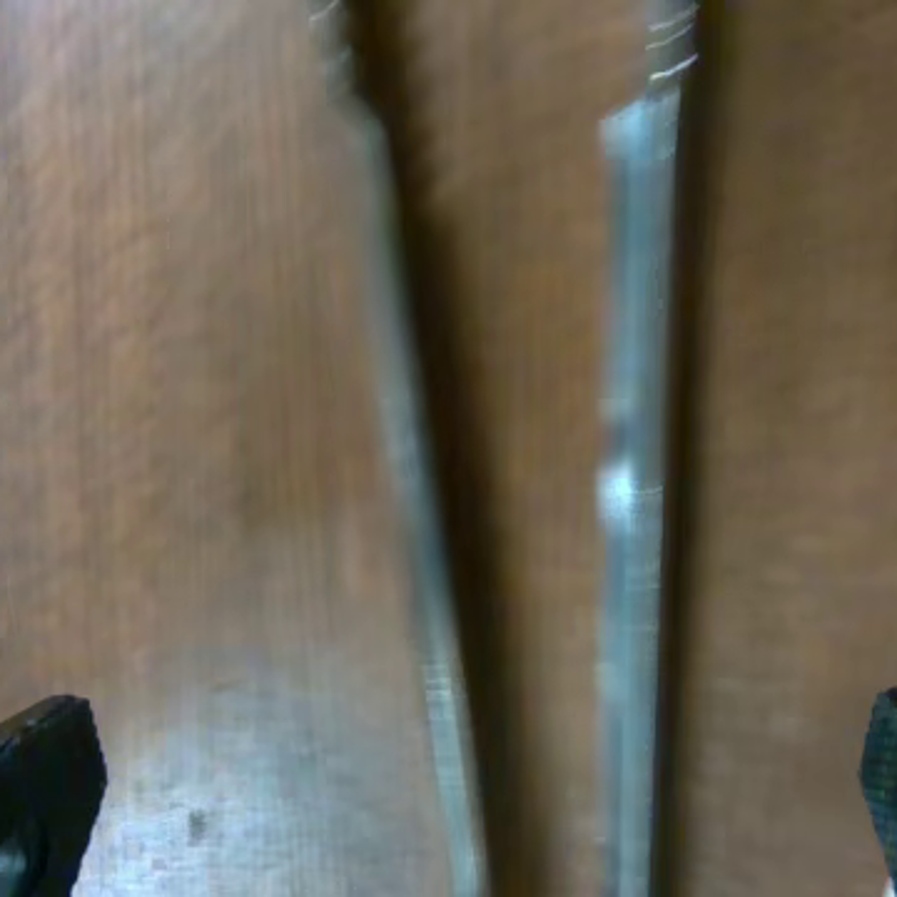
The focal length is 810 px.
Check: the thin metal utensil at pixel (404,432) lies to the left of the end effector?
Answer: Yes.
Range to the thin metal utensil at pixel (404,432)? Give it in inches. Leave out the unit.
Answer: 4
